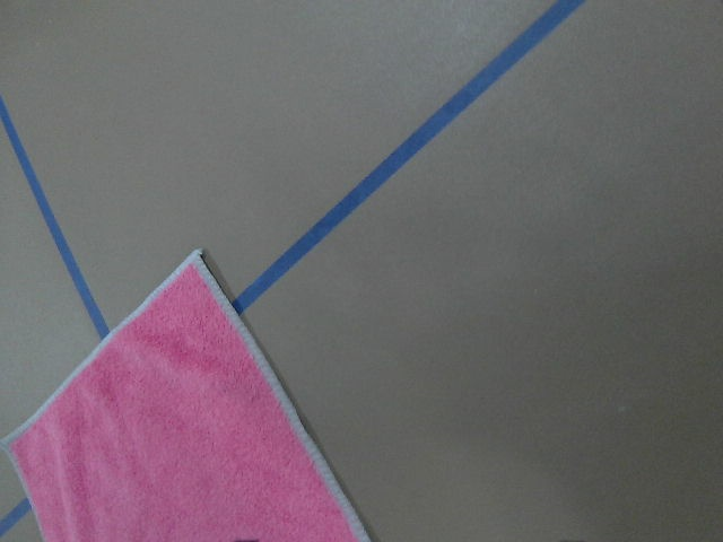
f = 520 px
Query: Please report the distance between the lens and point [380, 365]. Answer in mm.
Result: About 276 millimetres
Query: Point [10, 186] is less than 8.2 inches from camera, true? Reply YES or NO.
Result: NO
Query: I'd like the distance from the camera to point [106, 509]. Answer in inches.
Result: About 13.7 inches
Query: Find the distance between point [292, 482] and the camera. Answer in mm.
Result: About 288 millimetres
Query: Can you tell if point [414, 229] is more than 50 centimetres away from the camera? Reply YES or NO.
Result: NO
